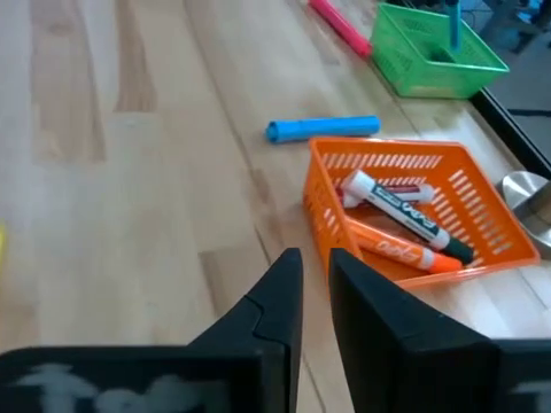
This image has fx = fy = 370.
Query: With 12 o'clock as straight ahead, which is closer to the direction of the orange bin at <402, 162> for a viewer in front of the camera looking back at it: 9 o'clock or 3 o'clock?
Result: 9 o'clock
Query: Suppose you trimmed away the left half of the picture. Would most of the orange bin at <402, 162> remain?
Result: yes
